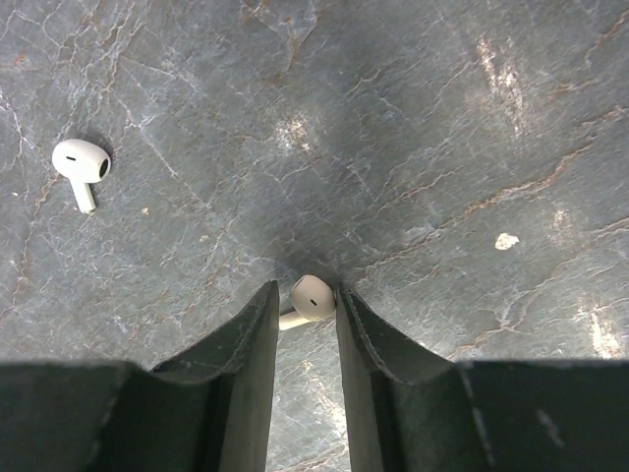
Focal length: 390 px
Operator: I want to know how far the pale earbud at (314, 296) is from the white earbud at (80, 163). Answer in m. Leave out the unit.
Robot: 0.099
Operator: Looking from the camera, how much further away is the spot at (288, 400) than the pale earbud at (314, 296)? Answer in m. Leave out the unit.
Robot: 0.040
Operator: Let me know the depth of the white earbud at (80, 163). Answer in m. Leave out the unit.
Robot: 0.138
Operator: The spot at (43, 86): less than 0.08 m from camera? Answer yes or no.
Robot: no
Operator: So which is further, the spot at (18, 339) or the spot at (546, 245)?
Robot: spot at (18, 339)
Operator: Answer this for the image: the spot at (259, 294) closer to the camera than the spot at (413, 335)? Answer yes or no.
Robot: yes
